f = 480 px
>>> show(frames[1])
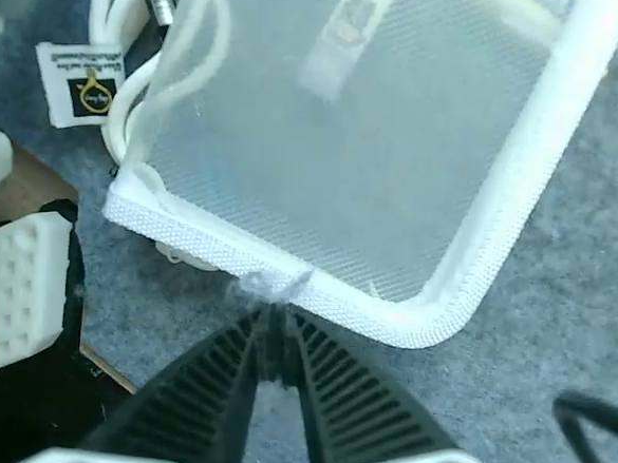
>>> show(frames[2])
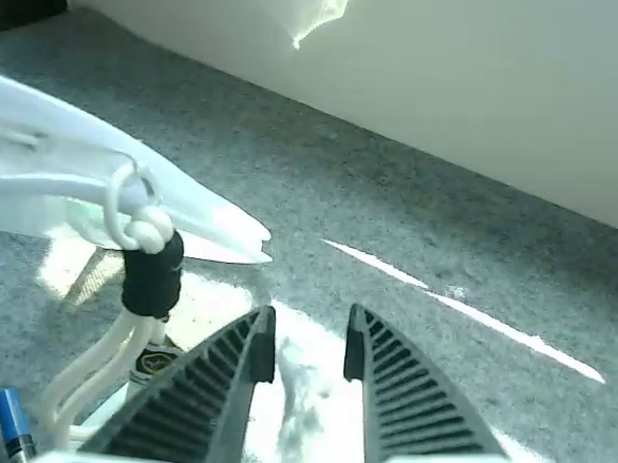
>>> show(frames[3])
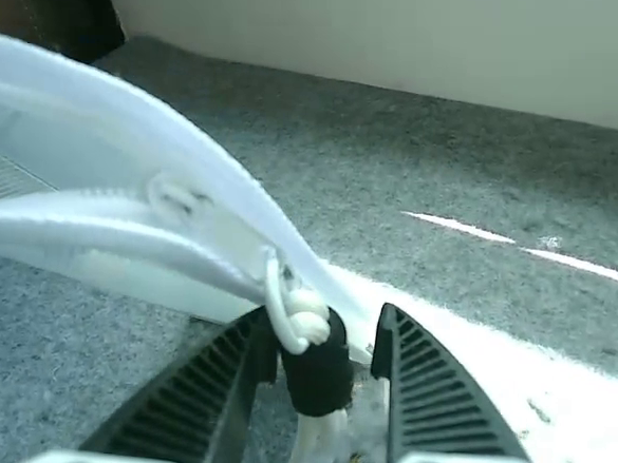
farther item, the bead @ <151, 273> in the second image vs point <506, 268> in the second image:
Point <506, 268> in the second image
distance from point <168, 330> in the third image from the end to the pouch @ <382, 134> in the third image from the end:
11.8 cm
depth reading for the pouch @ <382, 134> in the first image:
18.0 cm
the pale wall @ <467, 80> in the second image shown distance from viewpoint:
39.6 cm
